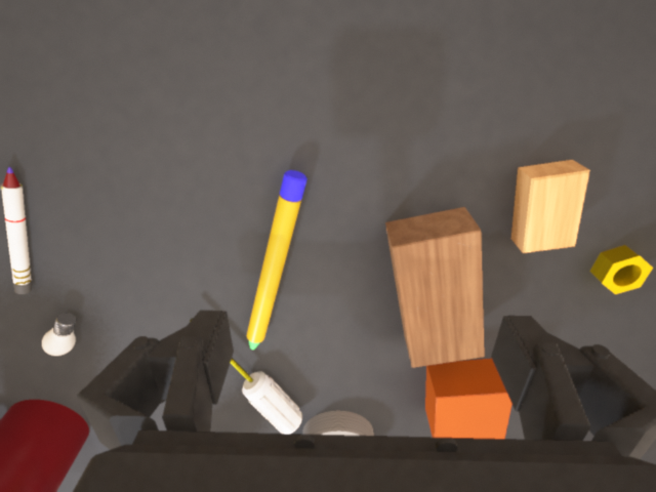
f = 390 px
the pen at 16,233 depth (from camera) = 23.2 centimeters
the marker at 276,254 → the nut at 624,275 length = 22.5 centimeters
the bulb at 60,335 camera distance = 26.6 centimeters
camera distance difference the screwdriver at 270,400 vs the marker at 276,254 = 5.9 centimeters
